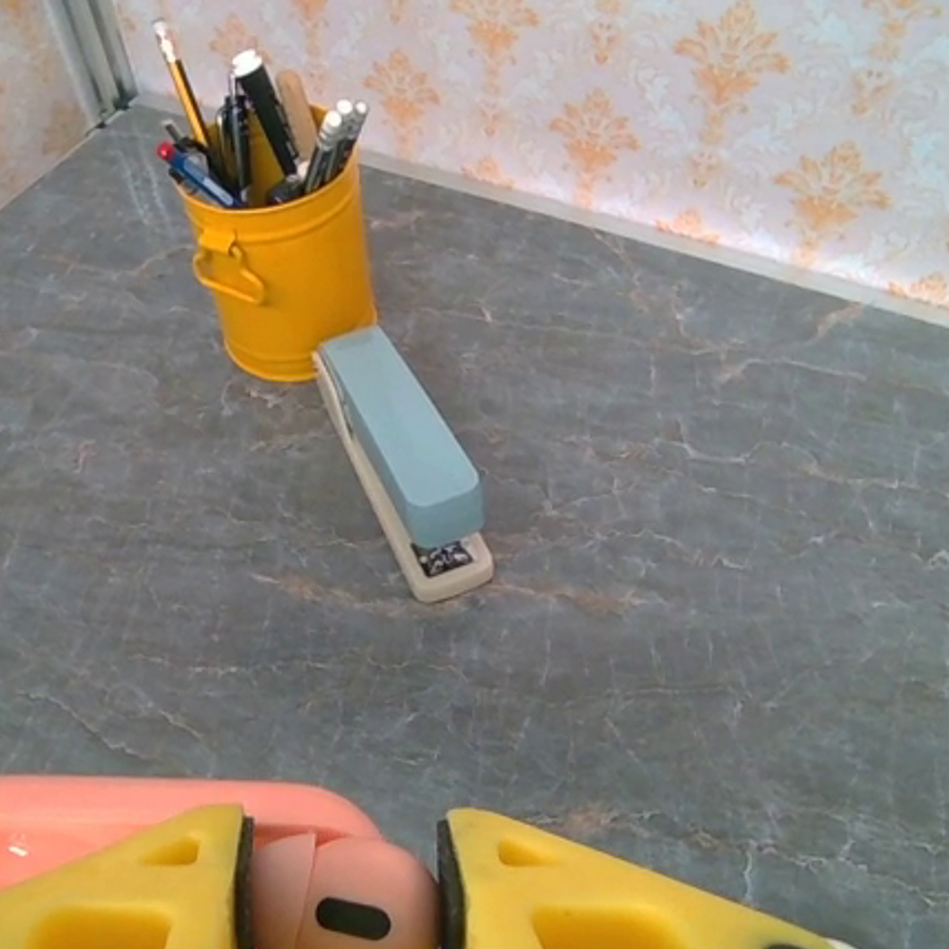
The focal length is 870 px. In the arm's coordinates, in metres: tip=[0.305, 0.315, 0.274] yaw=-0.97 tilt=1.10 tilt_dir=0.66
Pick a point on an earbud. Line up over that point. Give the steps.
Earbud: pixel (347, 910)
Spot straight below the gripper: (356, 850)
Error right in the picture ≈ 0.000 m
Error up in the picture ≈ -0.007 m
Picture right, in the arm's axes = (cos(yaw), sin(yaw)) = (cos(-0.97), sin(-0.97)) = (0.565, -0.825)
Picture up, in the arm's axes = (-sin(yaw), cos(yaw)) = (0.825, 0.565)
Move = error right × picture right + error up × picture up = 0.000 × (0.565, -0.825) + (-0.007) × (0.825, 0.565) = (-0.006, -0.004) m
New position = tip + move = (0.305, 0.315) + (-0.006, -0.004) = (0.299, 0.311) m
Distance to move = √((-0.006)² + (-0.004)²) = 0.007 m
Lined up before the move (within 0.02 m)? 0.007 < 0.02, so yes
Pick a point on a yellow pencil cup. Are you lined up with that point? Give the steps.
Yellow pencil cup: pixel (282, 267)
Spot straight below the gripper: (356, 850)
Error right in the picture ≈ -0.055 m
Error up in the picture ≈ 0.332 m
Picture right, in the arm's axes = (cos(yaw), sin(yaw)) = (cos(-0.97), sin(-0.97)) = (0.565, -0.825)
Picture up, in the arm's axes = (-sin(yaw), cos(yaw)) = (0.825, 0.565)
Move = error right × picture right + error up × picture up = -0.055 × (0.565, -0.825) + 0.332 × (0.825, 0.565) = (0.243, 0.233) m
New position = tip + move = (0.305, 0.315) + (0.243, 0.233) = (0.548, 0.548) m
Distance to move = √(0.243² + 0.233²) = 0.337 m
Lined up (within 0.02 m)? 0.337 ≥ 0.02, so no
